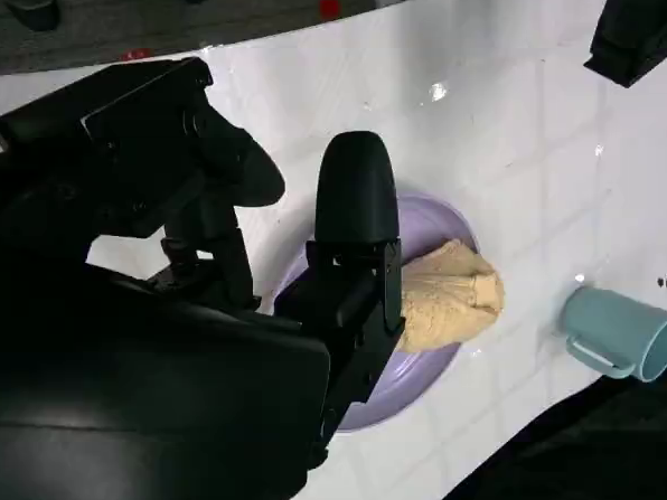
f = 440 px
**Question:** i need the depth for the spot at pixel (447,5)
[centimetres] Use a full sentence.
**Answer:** Measured from the camera, the spot at pixel (447,5) is 31.9 cm away.

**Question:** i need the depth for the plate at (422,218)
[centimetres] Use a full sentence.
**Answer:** Measured from the camera, the plate at (422,218) is 35.8 cm away.

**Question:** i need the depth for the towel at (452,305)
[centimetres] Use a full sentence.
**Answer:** Measured from the camera, the towel at (452,305) is 33.6 cm away.

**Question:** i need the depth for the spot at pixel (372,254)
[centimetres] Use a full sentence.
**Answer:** Measured from the camera, the spot at pixel (372,254) is 10.9 cm away.

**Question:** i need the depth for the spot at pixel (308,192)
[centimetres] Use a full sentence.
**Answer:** Measured from the camera, the spot at pixel (308,192) is 31.1 cm away.

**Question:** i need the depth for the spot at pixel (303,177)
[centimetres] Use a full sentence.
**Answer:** Measured from the camera, the spot at pixel (303,177) is 30.4 cm away.

